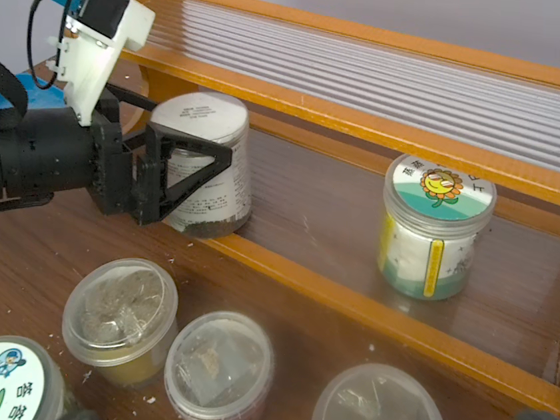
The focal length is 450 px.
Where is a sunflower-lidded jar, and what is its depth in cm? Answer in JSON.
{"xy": [433, 232], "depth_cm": 33.3}
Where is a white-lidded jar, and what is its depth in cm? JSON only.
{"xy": [202, 121], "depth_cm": 40.0}
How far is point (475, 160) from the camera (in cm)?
29.0
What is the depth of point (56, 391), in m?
0.268
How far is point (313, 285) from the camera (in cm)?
40.0
